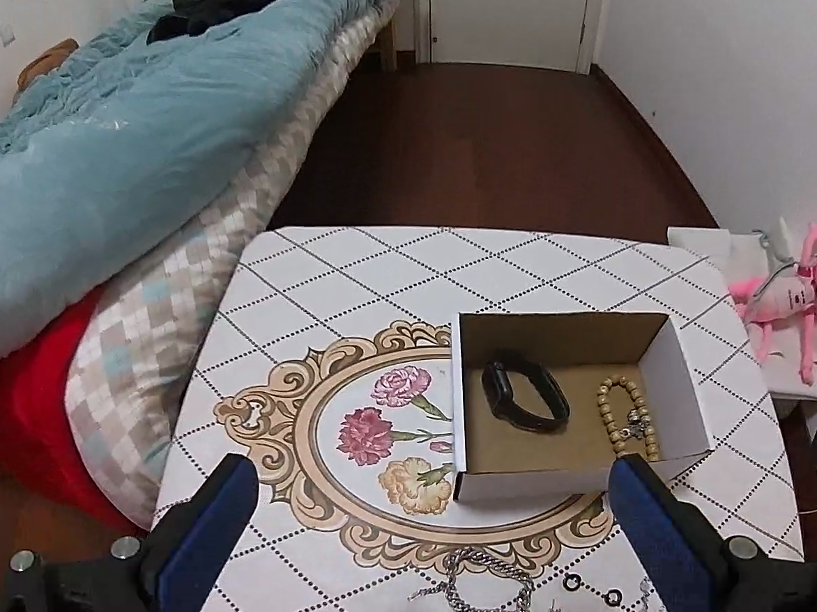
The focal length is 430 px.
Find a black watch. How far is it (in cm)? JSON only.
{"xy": [494, 379], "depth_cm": 31.6}
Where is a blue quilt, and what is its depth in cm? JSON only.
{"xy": [126, 139], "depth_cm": 33.9}
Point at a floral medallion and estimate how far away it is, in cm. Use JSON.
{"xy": [347, 432], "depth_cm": 32.4}
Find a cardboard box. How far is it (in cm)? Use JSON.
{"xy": [587, 347], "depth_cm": 33.4}
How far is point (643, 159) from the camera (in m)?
1.381
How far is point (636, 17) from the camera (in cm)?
127.7
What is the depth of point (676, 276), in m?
0.421
